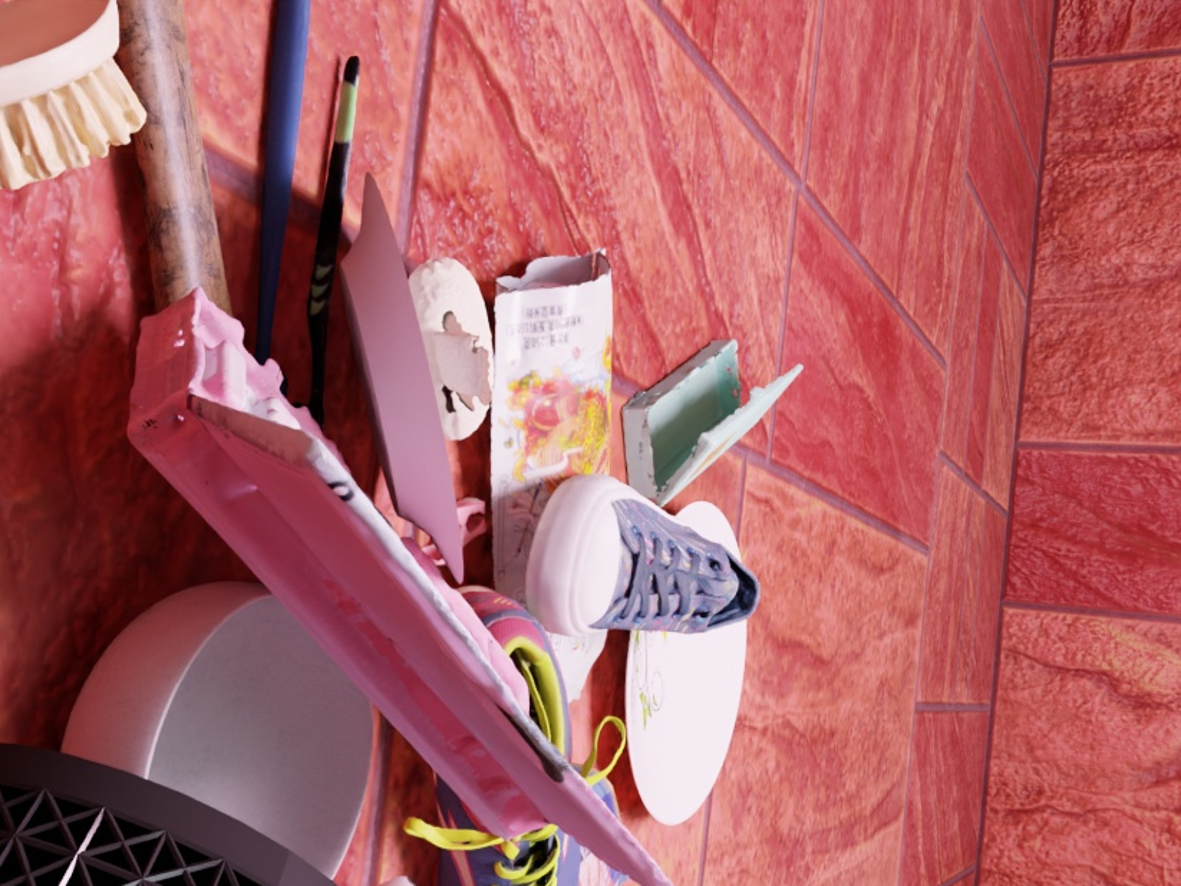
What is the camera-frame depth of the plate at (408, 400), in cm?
54.9
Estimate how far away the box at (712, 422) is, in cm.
93.5
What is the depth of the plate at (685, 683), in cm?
94.4
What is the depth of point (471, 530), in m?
0.665
